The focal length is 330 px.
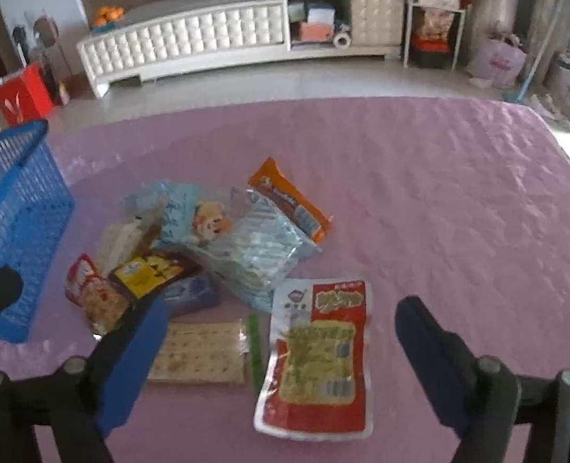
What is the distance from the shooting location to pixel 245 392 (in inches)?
9.28

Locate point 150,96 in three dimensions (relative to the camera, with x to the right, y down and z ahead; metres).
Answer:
(-0.704, -0.698, 1.477)

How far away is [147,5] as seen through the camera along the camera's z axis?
54.74 inches

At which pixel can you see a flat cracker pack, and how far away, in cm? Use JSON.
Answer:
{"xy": [200, 352], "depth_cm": 24.5}

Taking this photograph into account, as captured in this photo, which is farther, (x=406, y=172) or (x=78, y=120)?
(x=78, y=120)

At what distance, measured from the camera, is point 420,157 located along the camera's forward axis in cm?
38.0

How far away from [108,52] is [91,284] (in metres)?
1.677

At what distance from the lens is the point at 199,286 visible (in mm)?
276

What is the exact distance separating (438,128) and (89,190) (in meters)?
0.513

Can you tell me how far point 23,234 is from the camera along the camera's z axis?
0.350m

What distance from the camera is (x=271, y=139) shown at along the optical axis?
1.397 ft

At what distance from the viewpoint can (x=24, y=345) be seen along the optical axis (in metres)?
0.255

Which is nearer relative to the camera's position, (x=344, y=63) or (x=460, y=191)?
(x=460, y=191)

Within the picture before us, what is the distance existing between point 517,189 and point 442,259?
16.7 centimetres

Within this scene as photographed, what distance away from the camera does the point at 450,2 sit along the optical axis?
112.0 centimetres

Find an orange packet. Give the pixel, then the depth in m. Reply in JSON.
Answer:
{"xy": [291, 200], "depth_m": 0.324}

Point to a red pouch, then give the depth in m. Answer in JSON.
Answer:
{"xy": [316, 363], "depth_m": 0.234}

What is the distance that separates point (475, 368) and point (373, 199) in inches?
11.50

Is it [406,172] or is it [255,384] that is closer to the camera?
[255,384]

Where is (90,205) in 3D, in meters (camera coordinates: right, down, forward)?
(-0.264, -0.032, 0.380)
